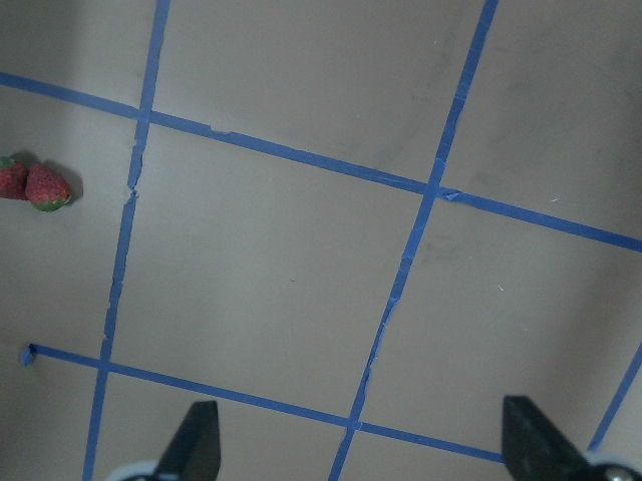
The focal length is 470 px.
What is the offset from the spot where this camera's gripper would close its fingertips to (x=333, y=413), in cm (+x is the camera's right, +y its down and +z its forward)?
(-0.1, 10.7, 28.6)

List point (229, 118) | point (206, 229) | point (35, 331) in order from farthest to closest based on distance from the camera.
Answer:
point (35, 331) → point (206, 229) → point (229, 118)

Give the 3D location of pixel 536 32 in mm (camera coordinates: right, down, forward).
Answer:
(163, -160, 354)

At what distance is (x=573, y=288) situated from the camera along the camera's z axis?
408 millimetres

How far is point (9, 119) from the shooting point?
0.378 metres

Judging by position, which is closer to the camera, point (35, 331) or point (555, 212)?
point (555, 212)

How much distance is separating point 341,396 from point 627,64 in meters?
0.368

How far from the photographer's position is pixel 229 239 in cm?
40.2

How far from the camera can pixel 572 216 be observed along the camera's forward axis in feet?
1.285

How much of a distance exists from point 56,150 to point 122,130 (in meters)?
0.059

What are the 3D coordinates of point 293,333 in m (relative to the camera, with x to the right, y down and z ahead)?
(-0.026, 0.083, 0.424)

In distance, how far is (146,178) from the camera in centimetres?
38.9

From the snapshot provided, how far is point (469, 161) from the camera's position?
0.381m

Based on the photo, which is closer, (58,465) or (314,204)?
(314,204)

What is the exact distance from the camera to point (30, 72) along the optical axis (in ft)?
1.206

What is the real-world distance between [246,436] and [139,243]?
0.702 feet

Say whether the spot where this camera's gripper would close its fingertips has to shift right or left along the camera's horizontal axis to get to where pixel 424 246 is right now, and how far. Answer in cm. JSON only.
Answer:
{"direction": "right", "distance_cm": 7.6}

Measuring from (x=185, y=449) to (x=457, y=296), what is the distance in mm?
334

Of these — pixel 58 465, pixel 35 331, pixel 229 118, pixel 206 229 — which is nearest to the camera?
pixel 229 118

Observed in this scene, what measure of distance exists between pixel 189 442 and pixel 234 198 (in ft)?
0.948

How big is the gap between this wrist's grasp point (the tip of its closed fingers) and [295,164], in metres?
0.256

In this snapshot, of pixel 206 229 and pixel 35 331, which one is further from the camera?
pixel 35 331

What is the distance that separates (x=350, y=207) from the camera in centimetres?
39.3

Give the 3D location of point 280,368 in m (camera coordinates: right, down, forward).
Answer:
(-0.039, 0.118, 0.435)

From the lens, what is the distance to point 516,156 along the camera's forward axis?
379 mm

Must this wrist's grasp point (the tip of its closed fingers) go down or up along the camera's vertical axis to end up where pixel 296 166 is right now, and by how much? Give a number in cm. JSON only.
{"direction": "up", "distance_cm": 12.0}

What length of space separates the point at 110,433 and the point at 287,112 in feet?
1.161
